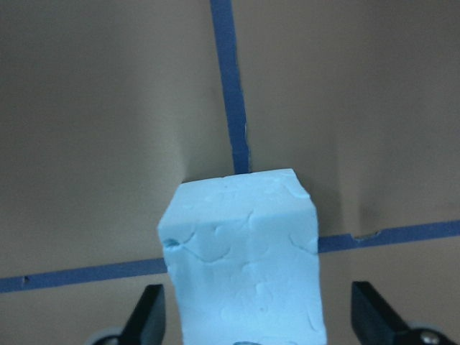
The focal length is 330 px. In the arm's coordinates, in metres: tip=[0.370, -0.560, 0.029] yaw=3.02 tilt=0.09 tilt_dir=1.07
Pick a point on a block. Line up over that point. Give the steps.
Block: at (238, 233)
Spot straight below the gripper: (256, 292)
Error right in the picture: about -0.007 m
Error up in the picture: about 0.042 m
Picture right, in the arm's axes = (cos(yaw), sin(yaw)) = (cos(3.02), sin(3.02)) = (-0.993, 0.121)
Picture up, in the arm's axes = (-sin(yaw), cos(yaw)) = (-0.121, -0.993)
Move = error right * picture right + error up * picture up = -0.007 * (-0.993, 0.121) + 0.042 * (-0.121, -0.993) = (0.002, -0.043) m
New position = tip + move = (0.370, -0.560) + (0.002, -0.043) = (0.372, -0.603) m
Distance to move = sqrt(0.002^2 + (-0.043)^2) = 0.043 m
Lined up already (within 0.02 m)? 0.043 >= 0.02, so no
